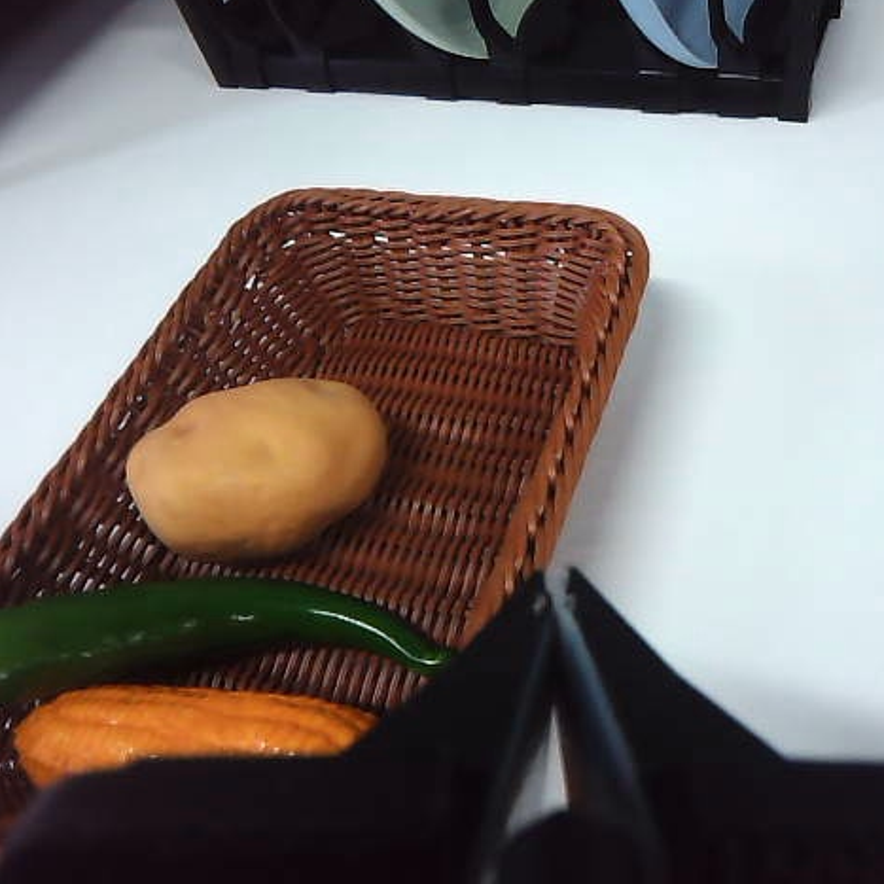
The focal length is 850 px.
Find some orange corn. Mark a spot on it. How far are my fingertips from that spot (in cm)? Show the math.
Where the fingertips would meet: pixel (555, 591), depth: about 13.4 cm
Orange corn: pixel (184, 727), depth: about 25.0 cm
Ahead = object depth - fingertip depth = 25.0 - 13.4 = 11.6 cm
Right of the fingertips: about -10.8 cm
Down from the fingertips: about 6.2 cm
Total distance = sqrt(ahead^2 + right^2 + down^2) = sqrt(11.6^2 + (-10.8)^2 + 6.2^2) = 17.0 cm
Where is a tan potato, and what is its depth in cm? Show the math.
Position in the image: (258, 466)
Edges: (239, 386), (280, 553)
Apparent size = sqrt((280 - 239)^2 + (553 - 386)^2) = 172 px
Real size: about 6.3 cm
Depth = focal length * real size / apparent size = 850 * 6.3 / 172 = 31.1 cm
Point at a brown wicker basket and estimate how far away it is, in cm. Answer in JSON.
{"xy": [504, 335], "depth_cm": 39.6}
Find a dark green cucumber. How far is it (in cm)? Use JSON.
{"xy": [161, 627], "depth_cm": 28.2}
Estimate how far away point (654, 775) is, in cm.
7.0
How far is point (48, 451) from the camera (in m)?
0.415
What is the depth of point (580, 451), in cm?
29.2
